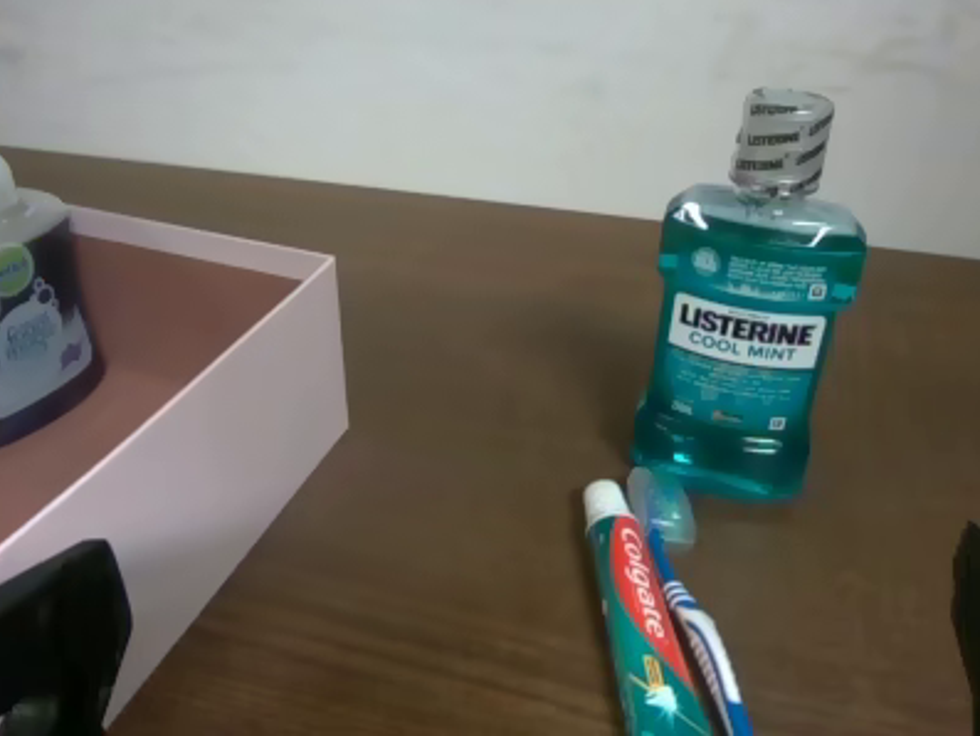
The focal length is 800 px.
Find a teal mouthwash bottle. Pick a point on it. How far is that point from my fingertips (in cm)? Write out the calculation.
Where the fingertips would meet: at (507, 582), depth ≈ 9.5 cm
Teal mouthwash bottle: at (766, 245), depth ≈ 29.8 cm
Ahead = object depth - fingertip depth = 29.8 - 9.5 = 20.3 cm
Right of the fingertips ≈ 9.6 cm
Down from the fingertips ≈ -5.1 cm
Straight-line distance = √(ahead² + right² + down²) = √(20.3² + 9.6² + (-5.1)²) = 23.0 cm
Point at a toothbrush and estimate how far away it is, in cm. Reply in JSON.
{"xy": [694, 621], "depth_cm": 28.0}
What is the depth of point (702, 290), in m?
0.32
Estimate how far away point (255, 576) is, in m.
0.31
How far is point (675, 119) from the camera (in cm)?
58.8
